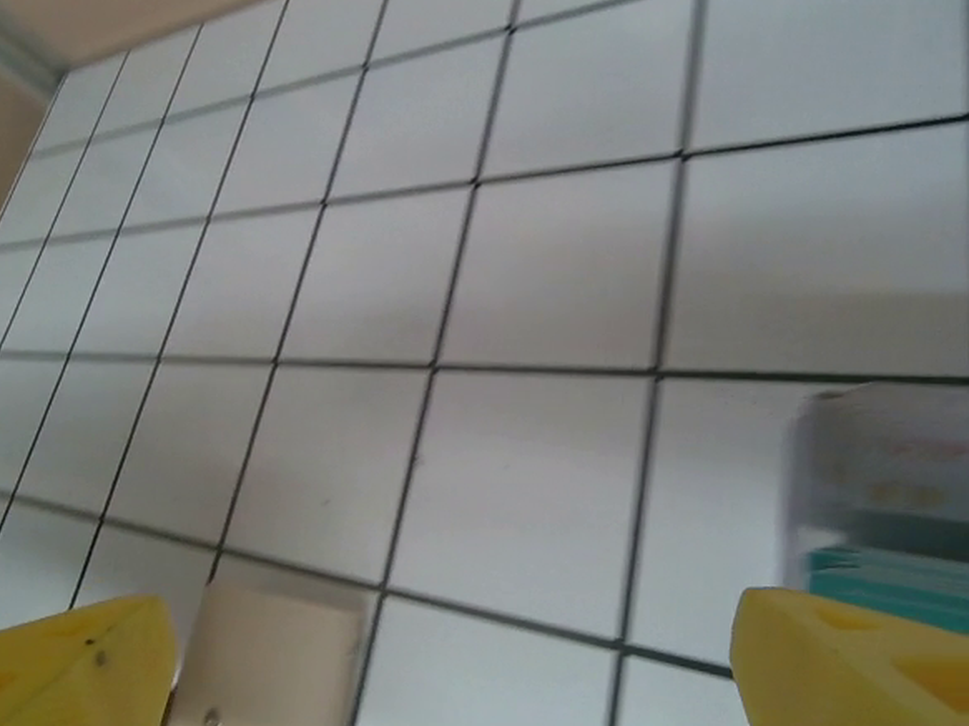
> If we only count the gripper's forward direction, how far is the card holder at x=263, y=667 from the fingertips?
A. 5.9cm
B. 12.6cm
B
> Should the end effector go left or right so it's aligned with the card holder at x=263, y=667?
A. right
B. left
B
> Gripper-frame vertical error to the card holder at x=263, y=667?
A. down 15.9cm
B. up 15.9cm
A
